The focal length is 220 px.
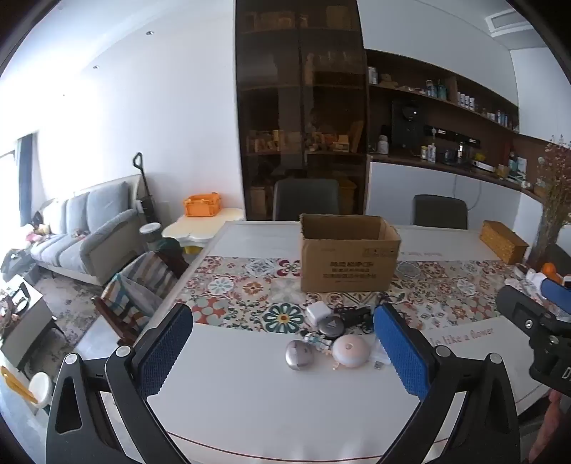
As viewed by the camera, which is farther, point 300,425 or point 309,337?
point 309,337

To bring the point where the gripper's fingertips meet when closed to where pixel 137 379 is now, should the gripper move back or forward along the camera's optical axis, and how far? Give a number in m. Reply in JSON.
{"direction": "back", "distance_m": 0.076}

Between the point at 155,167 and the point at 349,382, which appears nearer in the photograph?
the point at 349,382

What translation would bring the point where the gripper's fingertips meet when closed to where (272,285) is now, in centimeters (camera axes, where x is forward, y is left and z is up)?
(43.9, 2.9, -7.7)

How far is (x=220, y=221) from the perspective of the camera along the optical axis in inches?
64.14

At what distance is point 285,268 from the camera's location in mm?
633

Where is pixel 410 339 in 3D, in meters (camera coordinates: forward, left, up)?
(0.073, -0.052, -0.040)

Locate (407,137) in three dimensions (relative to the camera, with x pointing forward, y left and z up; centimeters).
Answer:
(134.4, -94.7, 80.4)

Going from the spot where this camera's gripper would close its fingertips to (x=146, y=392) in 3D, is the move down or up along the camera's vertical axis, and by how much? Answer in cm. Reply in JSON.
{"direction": "down", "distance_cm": 2.2}

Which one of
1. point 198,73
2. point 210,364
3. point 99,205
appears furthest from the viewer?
point 99,205

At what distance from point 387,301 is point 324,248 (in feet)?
0.715

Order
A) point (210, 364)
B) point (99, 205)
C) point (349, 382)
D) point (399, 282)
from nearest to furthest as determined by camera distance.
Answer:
1. point (349, 382)
2. point (210, 364)
3. point (399, 282)
4. point (99, 205)

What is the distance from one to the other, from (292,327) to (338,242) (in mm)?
206

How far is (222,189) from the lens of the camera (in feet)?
6.018

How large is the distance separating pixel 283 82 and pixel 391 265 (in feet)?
4.139

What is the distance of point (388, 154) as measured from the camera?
1.295 m

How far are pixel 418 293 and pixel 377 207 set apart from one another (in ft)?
2.979

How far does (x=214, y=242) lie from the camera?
0.791 meters

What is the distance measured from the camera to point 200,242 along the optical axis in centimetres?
141.0

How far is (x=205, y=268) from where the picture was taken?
0.648m

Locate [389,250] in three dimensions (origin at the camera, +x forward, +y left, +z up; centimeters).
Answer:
(45.2, -23.8, -1.7)

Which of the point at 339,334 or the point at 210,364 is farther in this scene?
the point at 339,334

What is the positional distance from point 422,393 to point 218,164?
75.92 inches

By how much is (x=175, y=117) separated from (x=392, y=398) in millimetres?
2235

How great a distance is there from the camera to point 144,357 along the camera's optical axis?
6.3cm

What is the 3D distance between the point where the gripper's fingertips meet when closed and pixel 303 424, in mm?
277

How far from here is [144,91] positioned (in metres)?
1.450
